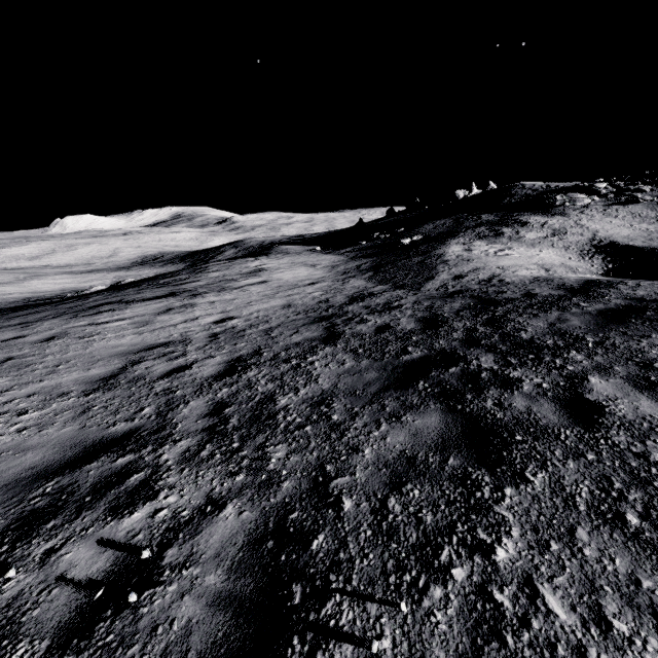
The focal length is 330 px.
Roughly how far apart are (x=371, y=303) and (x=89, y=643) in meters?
8.62

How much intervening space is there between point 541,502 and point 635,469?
847mm

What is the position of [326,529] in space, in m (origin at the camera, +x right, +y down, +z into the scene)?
(-0.02, 1.42, 2.33)

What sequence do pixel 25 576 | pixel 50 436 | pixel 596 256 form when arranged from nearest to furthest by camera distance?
1. pixel 25 576
2. pixel 50 436
3. pixel 596 256

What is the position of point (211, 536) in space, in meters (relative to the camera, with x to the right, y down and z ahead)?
(-0.87, 1.53, 2.42)

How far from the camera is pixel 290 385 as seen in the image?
483cm

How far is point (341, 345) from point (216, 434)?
121 inches

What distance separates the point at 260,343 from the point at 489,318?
15.7ft

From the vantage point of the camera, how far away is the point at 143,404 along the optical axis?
4660 mm

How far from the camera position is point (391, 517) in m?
2.36

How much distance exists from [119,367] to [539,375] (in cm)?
692

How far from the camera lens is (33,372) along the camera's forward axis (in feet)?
20.1

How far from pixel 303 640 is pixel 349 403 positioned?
2.50 m

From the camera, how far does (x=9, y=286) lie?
4941 cm

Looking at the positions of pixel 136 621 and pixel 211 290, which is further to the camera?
pixel 211 290

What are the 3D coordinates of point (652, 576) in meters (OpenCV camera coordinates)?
(1.73, 1.32, 1.76)

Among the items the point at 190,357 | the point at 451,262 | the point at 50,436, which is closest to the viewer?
the point at 50,436

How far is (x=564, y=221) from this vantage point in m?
22.7

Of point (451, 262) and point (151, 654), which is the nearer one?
point (151, 654)

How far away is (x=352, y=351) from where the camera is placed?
19.5ft

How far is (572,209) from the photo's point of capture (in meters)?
25.7

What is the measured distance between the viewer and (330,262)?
22312mm

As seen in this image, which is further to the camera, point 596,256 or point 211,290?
point 596,256
